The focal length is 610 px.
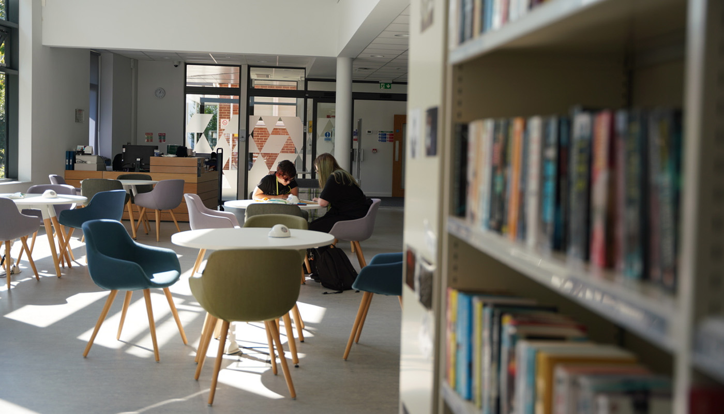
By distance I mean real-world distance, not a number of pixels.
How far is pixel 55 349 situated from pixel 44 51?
24.6ft

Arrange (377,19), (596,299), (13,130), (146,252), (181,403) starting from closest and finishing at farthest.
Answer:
(596,299), (181,403), (146,252), (377,19), (13,130)

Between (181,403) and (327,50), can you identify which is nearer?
(181,403)

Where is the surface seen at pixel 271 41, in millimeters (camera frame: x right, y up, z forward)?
(-1528, 2781, 10328)

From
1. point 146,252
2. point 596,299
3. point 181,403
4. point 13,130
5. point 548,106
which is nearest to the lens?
point 596,299

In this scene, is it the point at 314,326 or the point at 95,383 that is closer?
the point at 95,383

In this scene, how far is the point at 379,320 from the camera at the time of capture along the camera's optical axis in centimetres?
498

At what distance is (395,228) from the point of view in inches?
416

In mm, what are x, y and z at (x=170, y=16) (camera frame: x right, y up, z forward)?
(-3165, 3157, 10164)

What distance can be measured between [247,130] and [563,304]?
12584 millimetres

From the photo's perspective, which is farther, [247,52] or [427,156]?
[247,52]

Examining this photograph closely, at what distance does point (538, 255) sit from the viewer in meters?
1.07

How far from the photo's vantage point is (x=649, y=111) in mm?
825

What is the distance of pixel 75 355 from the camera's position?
3891mm

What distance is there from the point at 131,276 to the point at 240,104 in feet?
34.3

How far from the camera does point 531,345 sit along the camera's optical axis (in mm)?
1165

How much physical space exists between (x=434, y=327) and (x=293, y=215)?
3.79 metres

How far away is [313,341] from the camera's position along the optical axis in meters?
4.36

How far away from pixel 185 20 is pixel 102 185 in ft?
12.2

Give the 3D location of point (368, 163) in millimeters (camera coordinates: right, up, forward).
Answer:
(185, 1142, 16234)

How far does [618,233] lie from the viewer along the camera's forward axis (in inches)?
34.8

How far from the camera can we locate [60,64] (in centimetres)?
1037

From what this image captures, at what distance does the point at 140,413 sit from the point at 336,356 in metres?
1.36
